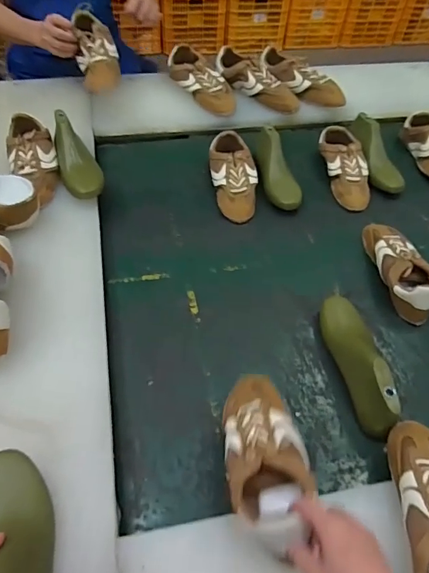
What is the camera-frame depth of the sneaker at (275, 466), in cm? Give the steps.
Edge pixels: (250, 375), (286, 558)
Actual size parallel to the image plane ≈ 22.3 cm
Apparent size = √((286 − 250)² + (558 − 375)²) = 187 px
Focal length ≈ 430 px
Depth = focal length × actual size ÷ apparent size = 430 × 22.3 ÷ 187 = 51.3 cm
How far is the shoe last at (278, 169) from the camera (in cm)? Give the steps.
Edge pixels: (261, 129), (294, 210)
Actual size parallel to the image plane ≈ 19.3 cm
Apparent size = √((294 − 261)² + (210 − 129)²) = 87 px
Depth = focal length × actual size ÷ apparent size = 430 × 19.3 ÷ 87 = 95.4 cm
